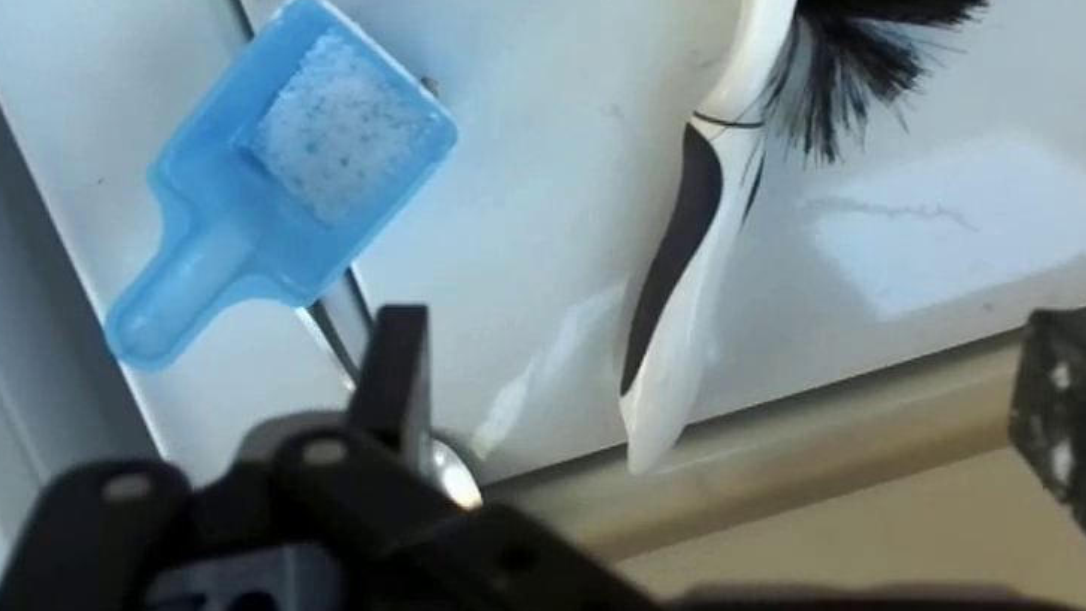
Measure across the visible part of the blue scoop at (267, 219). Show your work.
True size ≈ 6.2 cm
Edges: (174, 136), (335, 280)
Size in the image = √((335 − 174)² + (280 − 136)²) = 216 px
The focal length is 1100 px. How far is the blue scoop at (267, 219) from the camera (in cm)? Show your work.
Depth = focal length × true size / size in the image = 1100 × 6.2 / 216 = 31.6 cm
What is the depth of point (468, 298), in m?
0.367
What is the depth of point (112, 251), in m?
0.365
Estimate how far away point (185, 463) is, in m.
0.384
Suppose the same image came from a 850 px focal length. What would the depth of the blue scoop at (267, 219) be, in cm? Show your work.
Depth = focal length × true size / size in the image = 850 × 6.2 / 216 = 24.4 cm
